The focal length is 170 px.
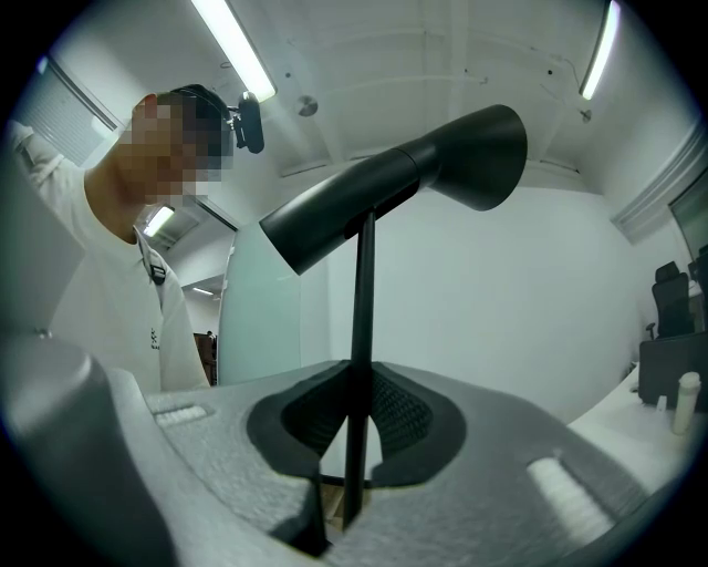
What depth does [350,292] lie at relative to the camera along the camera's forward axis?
1.332 meters

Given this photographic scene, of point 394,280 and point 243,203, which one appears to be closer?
point 394,280

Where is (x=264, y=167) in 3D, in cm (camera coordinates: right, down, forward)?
(-127.2, -158.8, 191.7)

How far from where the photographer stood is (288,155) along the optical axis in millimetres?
2070

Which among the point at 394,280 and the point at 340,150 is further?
the point at 340,150

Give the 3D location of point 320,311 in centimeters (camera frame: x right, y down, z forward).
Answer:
(-28.8, 25.2, 133.1)

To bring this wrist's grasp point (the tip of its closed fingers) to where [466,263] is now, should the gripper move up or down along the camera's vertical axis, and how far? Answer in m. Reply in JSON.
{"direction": "up", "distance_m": 0.195}

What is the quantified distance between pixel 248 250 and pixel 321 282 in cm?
71.8

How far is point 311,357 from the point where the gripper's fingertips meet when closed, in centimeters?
128.5

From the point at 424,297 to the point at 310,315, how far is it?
0.905 m

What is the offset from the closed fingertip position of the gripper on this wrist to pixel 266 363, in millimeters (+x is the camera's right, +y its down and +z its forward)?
(-573, 485, 837)

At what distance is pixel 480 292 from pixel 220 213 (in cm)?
235.4

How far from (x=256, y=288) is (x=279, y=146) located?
7.082 ft

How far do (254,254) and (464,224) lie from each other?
71.72 inches

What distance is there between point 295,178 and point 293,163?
0.929 feet

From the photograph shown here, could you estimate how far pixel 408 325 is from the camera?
1146 mm

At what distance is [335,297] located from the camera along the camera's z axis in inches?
53.26

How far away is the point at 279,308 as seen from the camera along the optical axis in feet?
3.391

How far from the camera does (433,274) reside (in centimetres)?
121.9

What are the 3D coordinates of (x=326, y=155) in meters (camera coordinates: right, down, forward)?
(-0.431, -1.882, 2.152)

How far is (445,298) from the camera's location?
1144 millimetres

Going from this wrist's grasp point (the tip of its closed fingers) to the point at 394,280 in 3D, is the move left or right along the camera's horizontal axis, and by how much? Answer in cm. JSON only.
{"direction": "right", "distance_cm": 30.7}

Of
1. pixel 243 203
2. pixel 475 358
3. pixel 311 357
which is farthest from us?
pixel 243 203

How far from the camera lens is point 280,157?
6.806 ft

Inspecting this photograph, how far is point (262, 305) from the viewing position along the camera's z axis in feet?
3.557

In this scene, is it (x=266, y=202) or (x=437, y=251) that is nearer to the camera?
(x=437, y=251)

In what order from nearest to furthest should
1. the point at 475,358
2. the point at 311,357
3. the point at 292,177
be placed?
the point at 475,358, the point at 311,357, the point at 292,177
